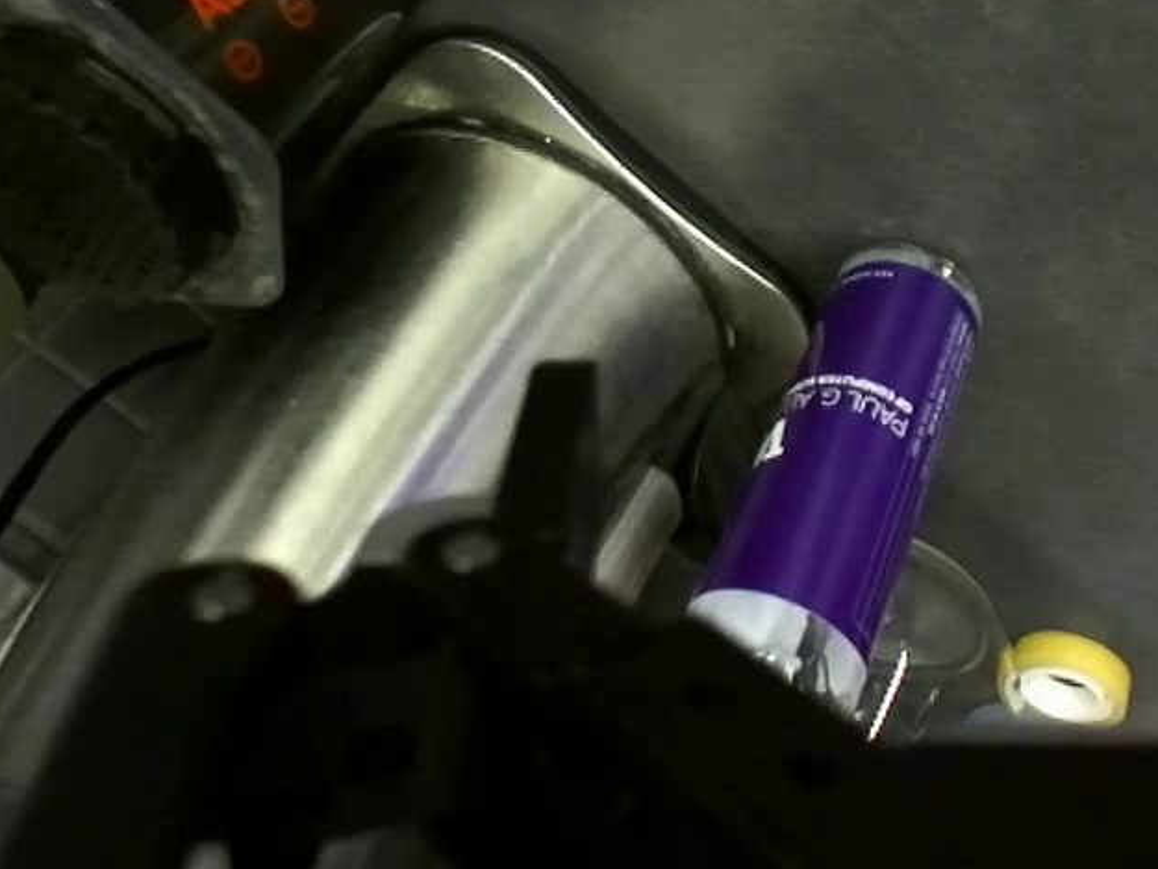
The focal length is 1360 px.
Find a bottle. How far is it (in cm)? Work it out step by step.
Location: (855, 436)
Endpoints: (762, 446), (926, 494)
Size in the image = √((926 - 762)² + (494 - 446)²) = 171 px
True size ≈ 4.6 cm
Distance from the camera = focal length × true size / size in the image = 1360 × 4.6 / 171 = 36.6 cm
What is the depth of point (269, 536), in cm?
35.1
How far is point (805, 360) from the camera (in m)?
0.400
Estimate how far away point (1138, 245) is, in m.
0.387
